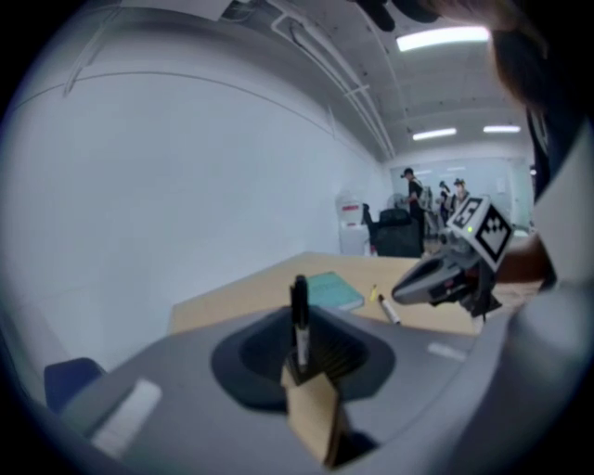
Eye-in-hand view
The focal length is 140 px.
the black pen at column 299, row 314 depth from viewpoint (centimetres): 10.6
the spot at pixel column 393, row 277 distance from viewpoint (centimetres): 52.1
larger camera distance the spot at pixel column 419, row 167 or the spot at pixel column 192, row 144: spot at pixel column 419, row 167
